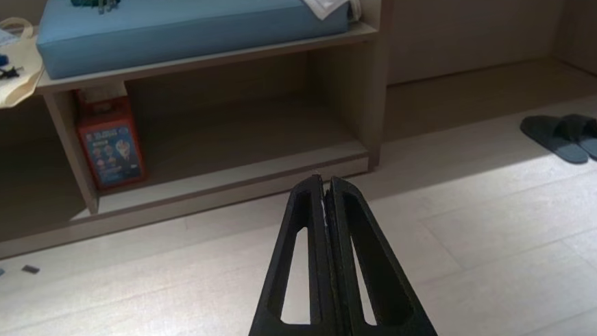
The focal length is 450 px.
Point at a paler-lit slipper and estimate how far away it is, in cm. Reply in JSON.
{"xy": [545, 127], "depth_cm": 147.6}
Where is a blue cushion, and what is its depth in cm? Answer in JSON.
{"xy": [197, 16], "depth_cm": 98.4}
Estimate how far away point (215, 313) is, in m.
0.973
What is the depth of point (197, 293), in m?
1.020
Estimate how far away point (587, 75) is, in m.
1.847
